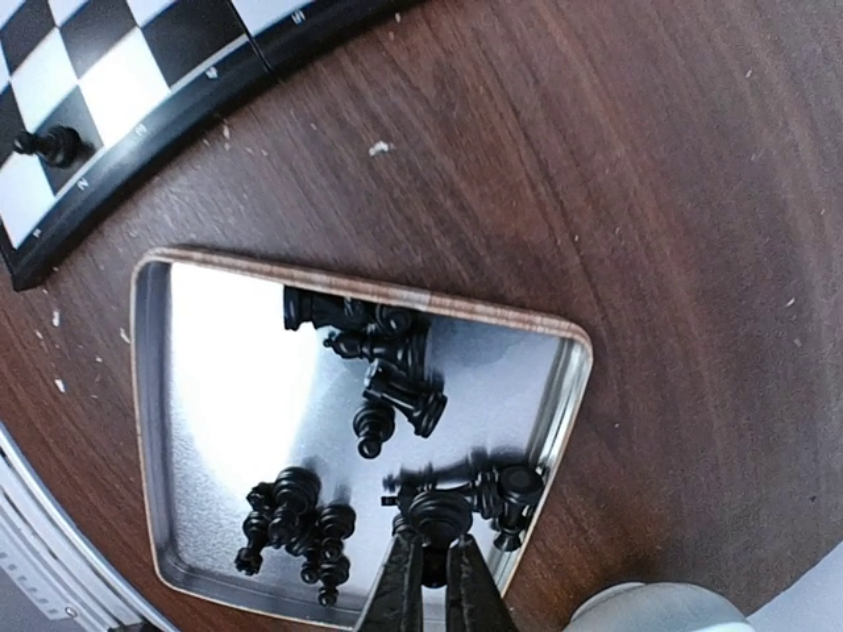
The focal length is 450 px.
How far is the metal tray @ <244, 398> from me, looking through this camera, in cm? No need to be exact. Close to 16 cm.
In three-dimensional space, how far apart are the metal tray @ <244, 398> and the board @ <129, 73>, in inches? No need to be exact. Close to 5 in.
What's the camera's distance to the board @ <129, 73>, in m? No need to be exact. It's 0.12 m away.
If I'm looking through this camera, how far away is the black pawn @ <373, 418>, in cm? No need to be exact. Close to 16 cm.
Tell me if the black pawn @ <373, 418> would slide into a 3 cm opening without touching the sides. yes
